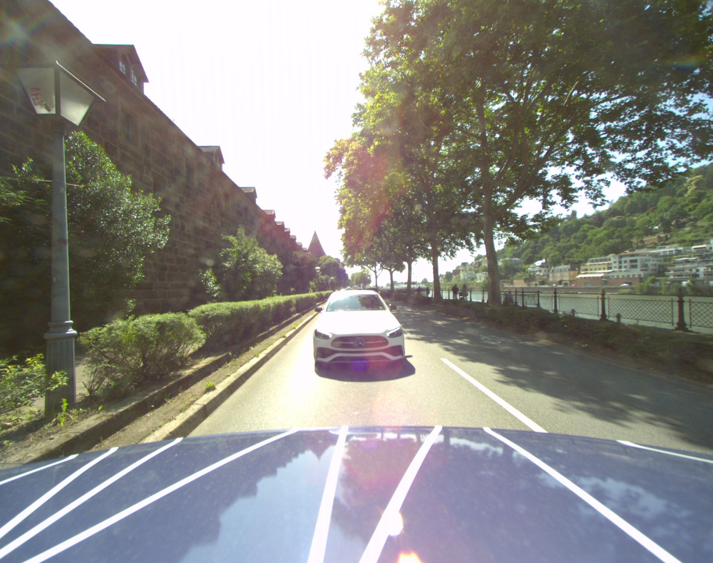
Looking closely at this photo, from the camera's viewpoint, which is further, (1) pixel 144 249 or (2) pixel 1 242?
(1) pixel 144 249

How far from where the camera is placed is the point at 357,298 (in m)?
7.11

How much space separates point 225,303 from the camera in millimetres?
13255

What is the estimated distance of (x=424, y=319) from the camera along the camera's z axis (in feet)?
45.9

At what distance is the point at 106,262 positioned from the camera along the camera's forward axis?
22.9 ft

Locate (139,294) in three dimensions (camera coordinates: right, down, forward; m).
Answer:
(-8.35, 0.49, 10.21)

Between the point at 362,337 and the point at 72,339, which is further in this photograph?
the point at 72,339

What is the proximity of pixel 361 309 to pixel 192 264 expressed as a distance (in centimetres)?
1077

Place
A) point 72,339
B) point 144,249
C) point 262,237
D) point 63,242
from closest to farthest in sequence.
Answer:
point 63,242 < point 72,339 < point 144,249 < point 262,237

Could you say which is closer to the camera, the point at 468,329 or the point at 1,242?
the point at 1,242

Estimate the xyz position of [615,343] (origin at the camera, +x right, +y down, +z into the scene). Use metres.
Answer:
(5.65, 1.36, 6.26)

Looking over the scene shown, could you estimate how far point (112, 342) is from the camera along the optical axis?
3.32 metres

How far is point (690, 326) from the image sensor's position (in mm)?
8595

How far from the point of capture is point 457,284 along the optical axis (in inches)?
984

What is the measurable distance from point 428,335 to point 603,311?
296 inches

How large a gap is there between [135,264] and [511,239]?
88.6 feet

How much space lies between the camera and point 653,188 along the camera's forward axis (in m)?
13.5

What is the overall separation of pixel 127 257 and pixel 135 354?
4951 millimetres

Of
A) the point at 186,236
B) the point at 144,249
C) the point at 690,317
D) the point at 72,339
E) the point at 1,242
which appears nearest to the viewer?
the point at 1,242

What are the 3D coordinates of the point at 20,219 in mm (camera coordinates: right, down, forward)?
(-6008, -1094, 4695)

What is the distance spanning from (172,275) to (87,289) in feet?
21.1

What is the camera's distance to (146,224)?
25.5ft

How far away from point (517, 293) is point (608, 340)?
13.3 m
